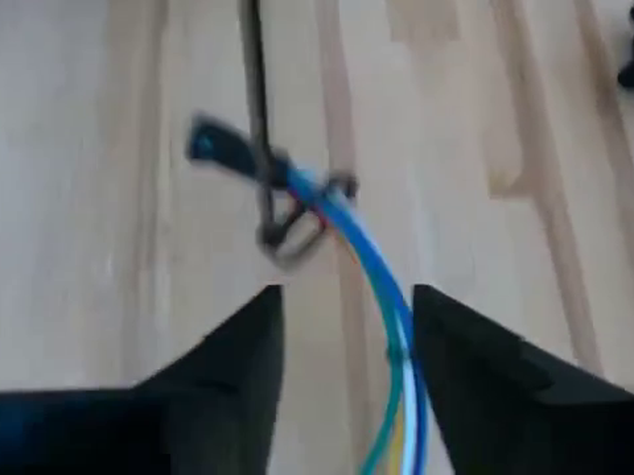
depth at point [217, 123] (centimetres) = 24.3
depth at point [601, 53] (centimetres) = 26.2
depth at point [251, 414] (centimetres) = 6.8
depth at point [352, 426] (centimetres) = 20.7
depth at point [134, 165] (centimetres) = 23.5
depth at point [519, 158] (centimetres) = 24.4
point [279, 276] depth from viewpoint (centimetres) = 22.3
